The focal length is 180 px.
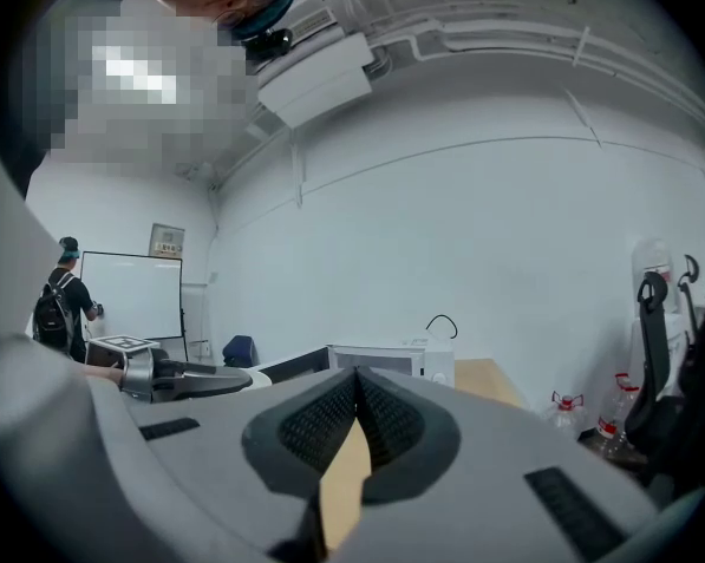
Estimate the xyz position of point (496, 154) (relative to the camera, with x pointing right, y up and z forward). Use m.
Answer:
(0.915, 0.816, 0.785)

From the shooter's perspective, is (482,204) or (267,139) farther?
(267,139)

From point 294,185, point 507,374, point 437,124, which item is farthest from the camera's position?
point 294,185

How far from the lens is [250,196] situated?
5.909 ft

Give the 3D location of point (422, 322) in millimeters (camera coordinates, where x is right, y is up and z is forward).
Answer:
(402, -242, 976)

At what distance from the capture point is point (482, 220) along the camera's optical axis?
84.5cm

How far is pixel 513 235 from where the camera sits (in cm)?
76.3

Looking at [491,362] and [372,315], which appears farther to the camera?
[372,315]

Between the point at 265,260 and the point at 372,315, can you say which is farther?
the point at 265,260

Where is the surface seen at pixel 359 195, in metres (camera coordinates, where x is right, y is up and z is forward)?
(0.048, 0.620, 1.198)

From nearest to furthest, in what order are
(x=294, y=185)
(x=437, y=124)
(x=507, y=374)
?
(x=507, y=374)
(x=437, y=124)
(x=294, y=185)

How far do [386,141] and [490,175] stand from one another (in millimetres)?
790

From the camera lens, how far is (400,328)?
102.8 centimetres

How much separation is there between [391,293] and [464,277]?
435mm

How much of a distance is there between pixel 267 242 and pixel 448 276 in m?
1.54

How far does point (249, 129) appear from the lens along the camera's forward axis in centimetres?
146.9

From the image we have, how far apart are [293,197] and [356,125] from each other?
860 millimetres

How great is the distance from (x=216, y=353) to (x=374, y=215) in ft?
8.35

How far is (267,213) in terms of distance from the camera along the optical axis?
163.1 cm

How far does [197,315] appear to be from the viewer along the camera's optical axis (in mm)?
1871

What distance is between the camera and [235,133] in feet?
4.67

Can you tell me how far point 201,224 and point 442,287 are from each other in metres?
2.92

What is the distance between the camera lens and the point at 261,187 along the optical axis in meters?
1.73
